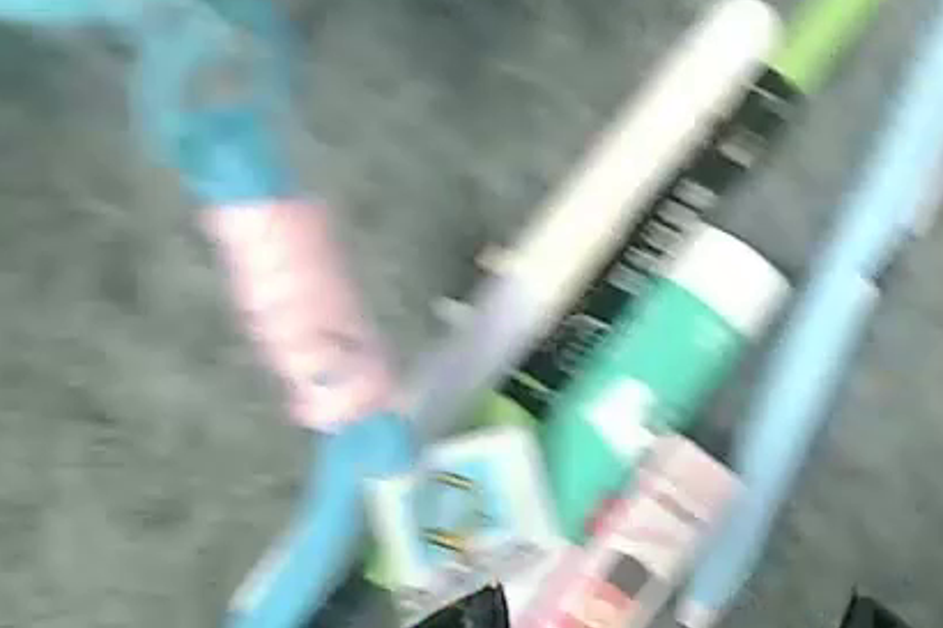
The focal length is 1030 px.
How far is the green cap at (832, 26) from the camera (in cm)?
20.0
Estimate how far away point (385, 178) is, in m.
0.186
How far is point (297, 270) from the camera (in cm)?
18.1
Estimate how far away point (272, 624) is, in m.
0.187
